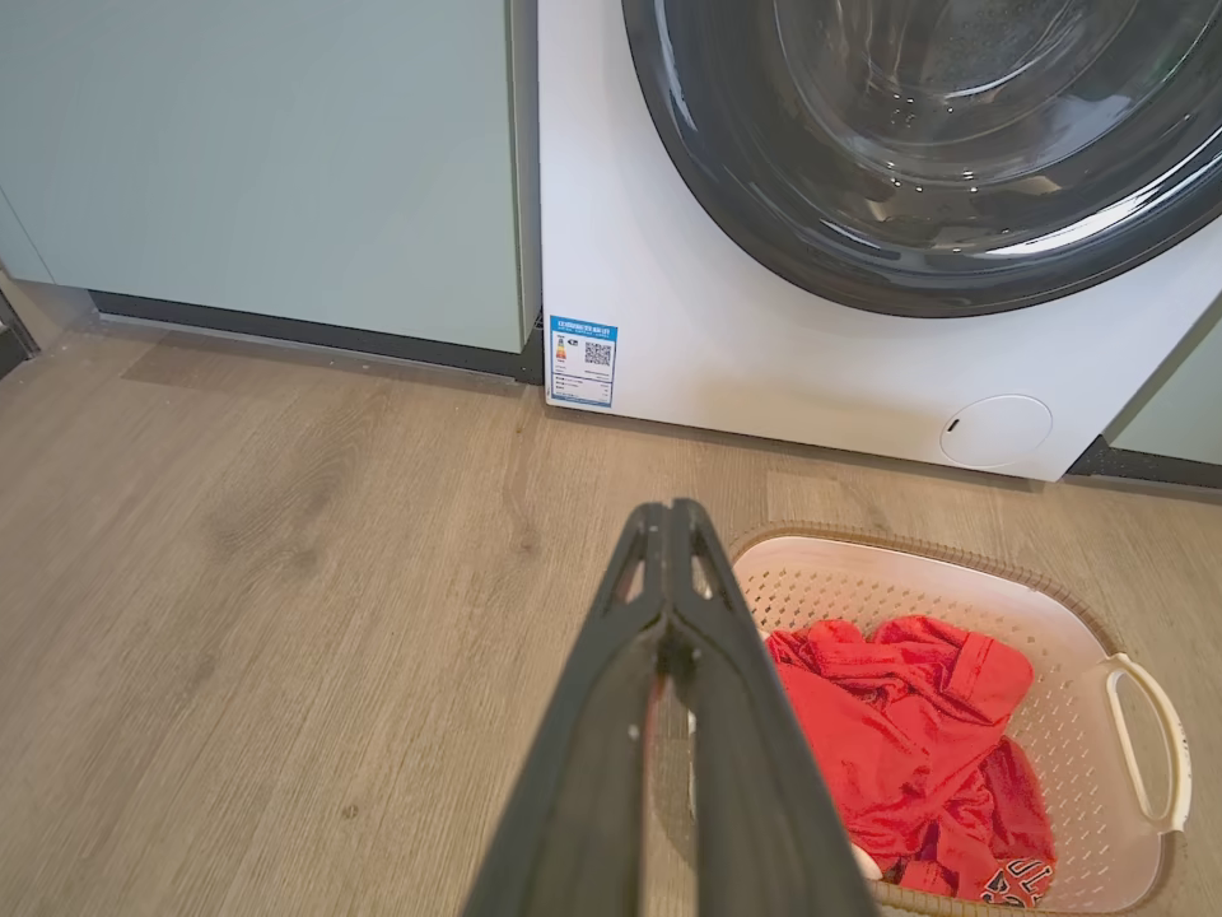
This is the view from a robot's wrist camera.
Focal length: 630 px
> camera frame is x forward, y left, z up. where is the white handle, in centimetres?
35.0, -28.0, -22.2
